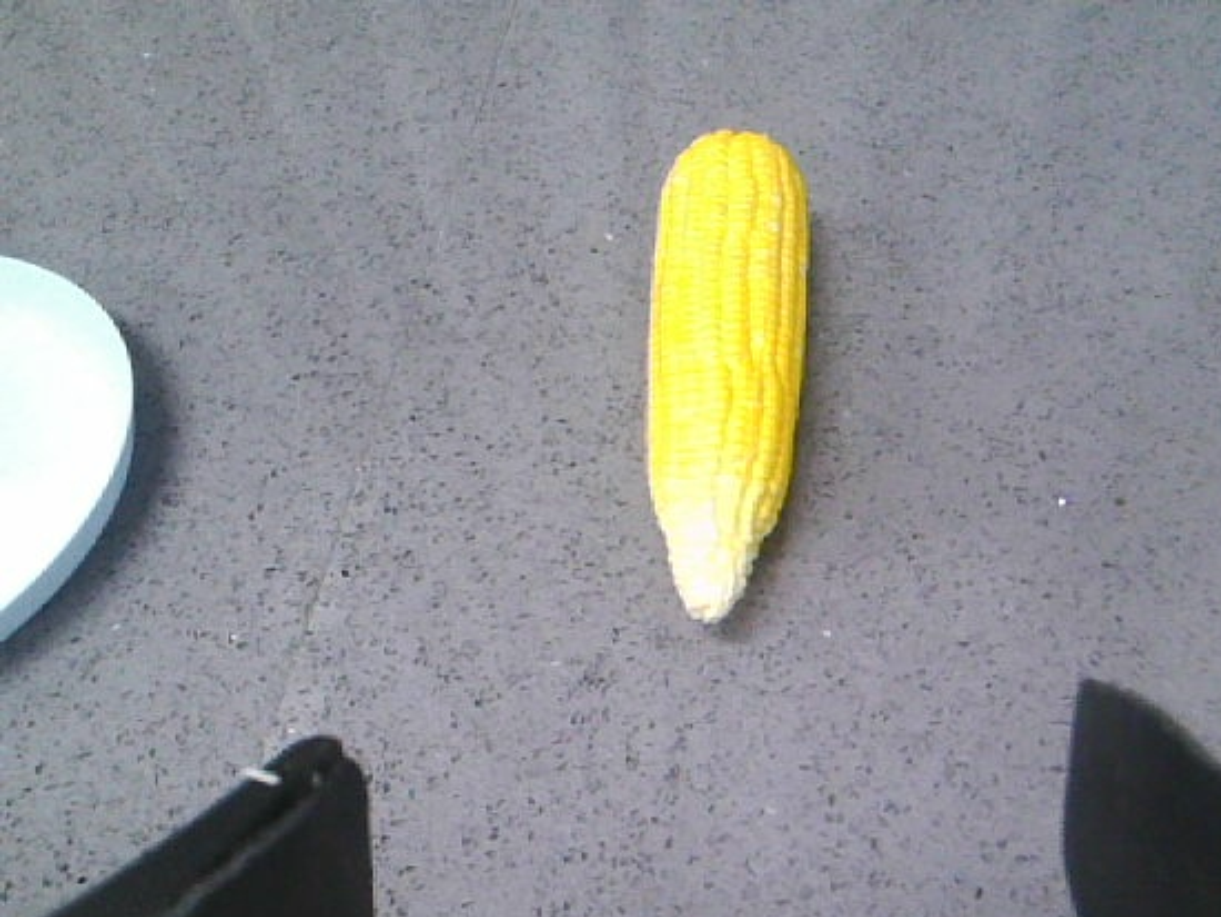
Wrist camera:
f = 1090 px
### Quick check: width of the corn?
1.8 inches

